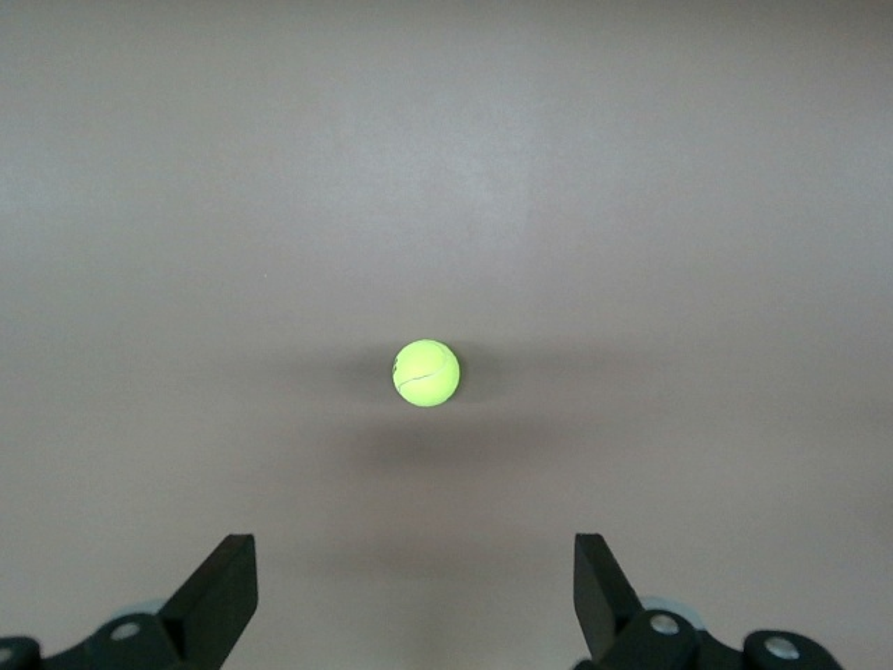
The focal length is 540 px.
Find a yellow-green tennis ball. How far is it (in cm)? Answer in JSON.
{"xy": [426, 366], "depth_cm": 50.0}
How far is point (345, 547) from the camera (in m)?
0.592
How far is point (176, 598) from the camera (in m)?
0.116
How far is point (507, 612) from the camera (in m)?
0.602
